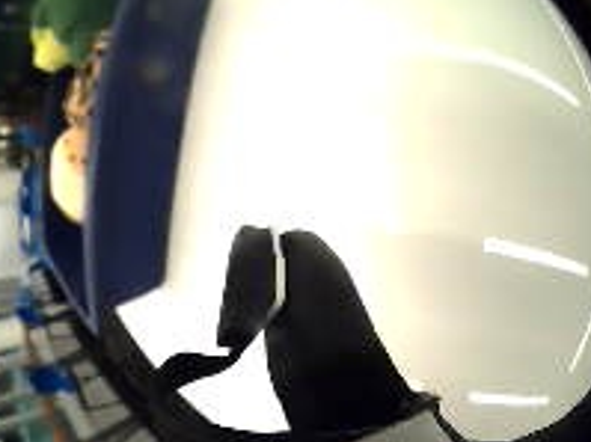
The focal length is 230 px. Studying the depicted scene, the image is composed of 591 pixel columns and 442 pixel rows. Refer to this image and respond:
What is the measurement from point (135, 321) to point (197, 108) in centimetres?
31.4

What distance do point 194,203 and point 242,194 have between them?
5.5cm

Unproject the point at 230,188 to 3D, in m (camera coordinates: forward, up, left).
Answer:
(0.189, 0.028, 0.053)

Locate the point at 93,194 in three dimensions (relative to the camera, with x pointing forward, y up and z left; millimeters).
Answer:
(120, 21, 141)

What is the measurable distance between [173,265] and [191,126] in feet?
0.493

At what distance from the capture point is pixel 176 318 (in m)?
0.230

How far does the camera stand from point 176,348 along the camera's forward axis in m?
0.235

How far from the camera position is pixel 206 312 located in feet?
0.691

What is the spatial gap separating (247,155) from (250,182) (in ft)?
0.072

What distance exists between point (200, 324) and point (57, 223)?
0.281 m

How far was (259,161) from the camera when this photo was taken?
0.583 ft

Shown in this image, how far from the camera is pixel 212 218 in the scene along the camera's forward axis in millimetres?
198

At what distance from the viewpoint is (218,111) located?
0.186 meters

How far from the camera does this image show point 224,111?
0.604 ft

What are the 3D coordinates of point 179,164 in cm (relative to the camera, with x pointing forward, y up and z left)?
(20.5, 5.8, 11.1)

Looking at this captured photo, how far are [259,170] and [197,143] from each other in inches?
2.84

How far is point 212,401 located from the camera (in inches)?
8.66

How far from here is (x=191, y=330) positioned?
0.222 m
